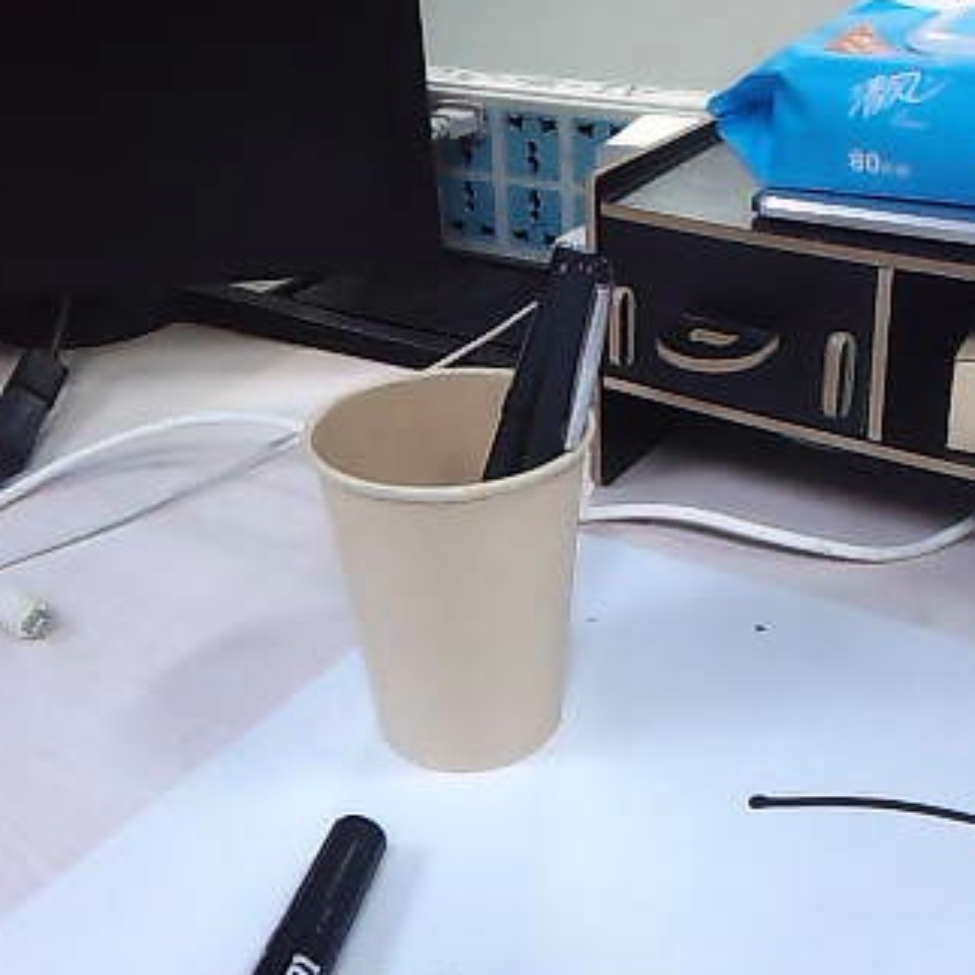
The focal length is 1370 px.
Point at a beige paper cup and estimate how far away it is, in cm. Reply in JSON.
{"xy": [457, 565], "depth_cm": 33.8}
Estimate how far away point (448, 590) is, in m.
0.34
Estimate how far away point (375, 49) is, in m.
0.55
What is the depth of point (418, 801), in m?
0.37
